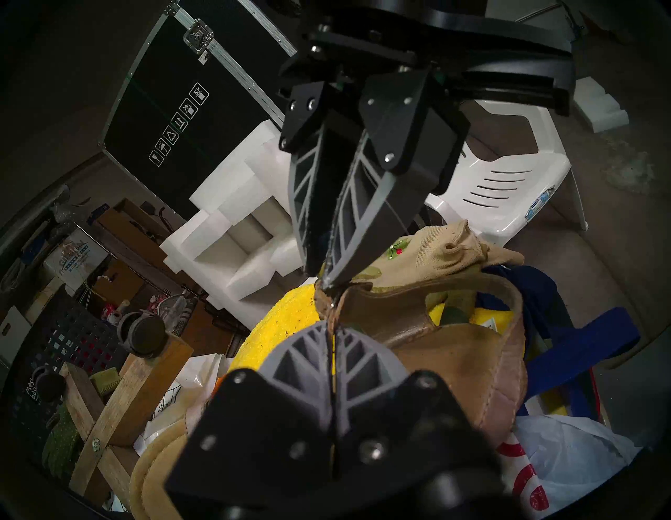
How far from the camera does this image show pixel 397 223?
0.321 ft

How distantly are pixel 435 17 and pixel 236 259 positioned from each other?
4.075 feet

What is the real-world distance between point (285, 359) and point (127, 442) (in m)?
0.323

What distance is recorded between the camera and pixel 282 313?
0.319 metres

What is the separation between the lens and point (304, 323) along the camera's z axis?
0.268 metres

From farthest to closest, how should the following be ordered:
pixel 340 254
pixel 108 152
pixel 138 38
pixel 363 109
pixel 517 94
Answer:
pixel 138 38
pixel 108 152
pixel 340 254
pixel 363 109
pixel 517 94

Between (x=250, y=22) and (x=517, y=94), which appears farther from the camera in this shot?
(x=250, y=22)

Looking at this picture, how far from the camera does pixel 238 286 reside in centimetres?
109.3

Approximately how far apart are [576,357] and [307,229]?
17.2 centimetres

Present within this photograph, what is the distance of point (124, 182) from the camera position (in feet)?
8.634

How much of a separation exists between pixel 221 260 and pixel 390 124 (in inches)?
46.06

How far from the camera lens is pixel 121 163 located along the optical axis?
3.894 ft

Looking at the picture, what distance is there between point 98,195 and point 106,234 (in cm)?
53.5

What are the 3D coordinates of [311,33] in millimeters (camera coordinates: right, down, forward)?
(-8, -84, 84)

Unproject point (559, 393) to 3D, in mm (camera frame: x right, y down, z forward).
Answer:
(144, 86, 132)

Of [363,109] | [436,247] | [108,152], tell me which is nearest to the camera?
[363,109]

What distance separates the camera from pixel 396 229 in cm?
10.0

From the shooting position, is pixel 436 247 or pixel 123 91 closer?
pixel 436 247

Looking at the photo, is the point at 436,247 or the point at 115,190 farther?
the point at 115,190

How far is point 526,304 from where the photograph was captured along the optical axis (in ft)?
0.583

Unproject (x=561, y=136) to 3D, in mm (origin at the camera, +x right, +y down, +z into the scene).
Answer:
(1423, -757, 1321)

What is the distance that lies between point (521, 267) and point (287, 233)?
94.5 cm

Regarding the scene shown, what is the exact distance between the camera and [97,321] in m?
0.528
